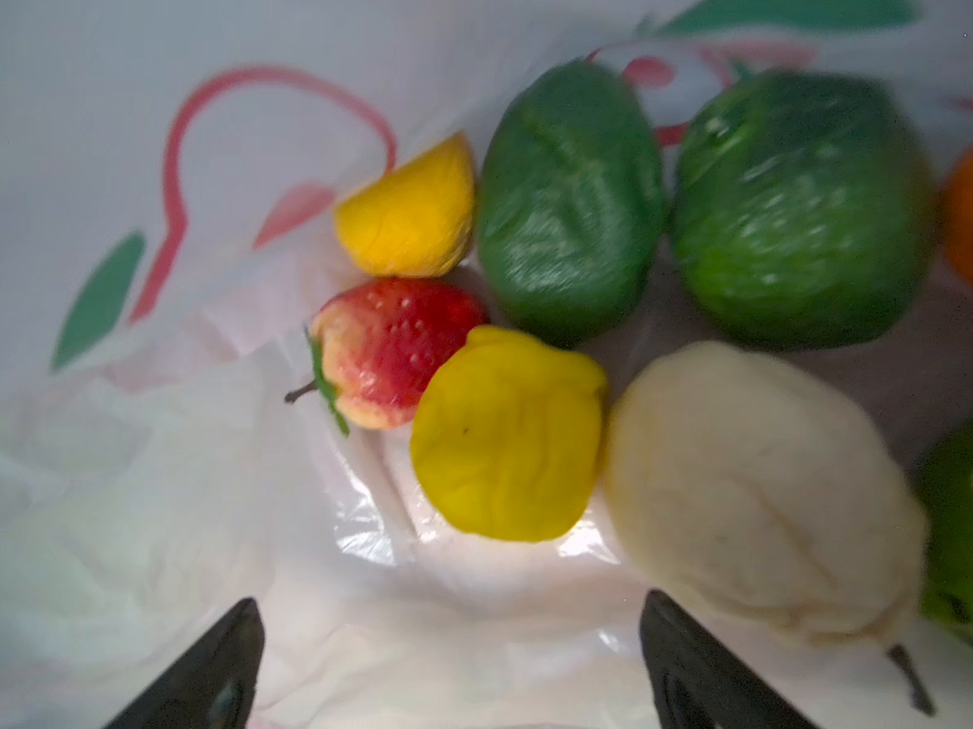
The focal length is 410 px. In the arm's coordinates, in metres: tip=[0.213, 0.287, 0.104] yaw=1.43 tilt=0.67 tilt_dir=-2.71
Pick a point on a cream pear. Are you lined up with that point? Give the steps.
Cream pear: pixel (756, 493)
Spot straight below the gripper: (524, 521)
Error right in the image: about 0.070 m
Error up in the image: about 0.024 m
Image right, in the arm's axes = (cos(yaw), sin(yaw)) = (cos(1.43), sin(1.43)) = (0.140, 0.990)
Image up, in the arm's axes = (-sin(yaw), cos(yaw)) = (-0.990, 0.140)
Move = error right * image right + error up * image up = 0.070 * (0.140, 0.990) + 0.024 * (-0.990, 0.140) = (-0.014, 0.073) m
New position = tip + move = (0.213, 0.287) + (-0.014, 0.073) = (0.199, 0.360) m
Distance to move = sqrt((-0.014)^2 + 0.073^2) = 0.074 m
Lined up (within 0.02 m)? 0.074 >= 0.02, so no
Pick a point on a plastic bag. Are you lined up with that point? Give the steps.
Plastic bag: pixel (106, 505)
Spot straight below the gripper: (524, 521)
Error right in the image: about -0.279 m
Error up in the image: about -0.013 m, after correcting for the viewing angle (in raw pixels, the point is above the landing spot)
Image right, in the arm's axes = (cos(yaw), sin(yaw)) = (cos(1.43), sin(1.43)) = (0.140, 0.990)
Image up, in the arm's axes = (-sin(yaw), cos(yaw)) = (-0.990, 0.140)
Move = error right * image right + error up * image up = -0.279 * (0.140, 0.990) + (-0.013) * (-0.990, 0.140) = (-0.026, -0.278) m
New position = tip + move = (0.213, 0.287) + (-0.026, -0.278) = (0.187, 0.009) m
Distance to move = sqrt((-0.026)^2 + (-0.278)^2) = 0.279 m
Lined up (within 0.02 m)? 0.279 >= 0.02, so no
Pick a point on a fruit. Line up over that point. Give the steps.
Fruit: pixel (565, 201)
Spot straight below the gripper: (524, 521)
Error right in the image: about 0.027 m
Error up in the image: about 0.102 m
Image right, in the arm's axes = (cos(yaw), sin(yaw)) = (cos(1.43), sin(1.43)) = (0.140, 0.990)
Image up, in the arm's axes = (-sin(yaw), cos(yaw)) = (-0.990, 0.140)
Move = error right * image right + error up * image up = 0.027 * (0.140, 0.990) + 0.102 * (-0.990, 0.140) = (-0.097, 0.041) m
New position = tip + move = (0.213, 0.287) + (-0.097, 0.041) = (0.116, 0.328) m
Distance to move = sqrt((-0.097)^2 + 0.041^2) = 0.105 m
Lined up to begin with (within 0.02 m)? 0.105 >= 0.02, so no
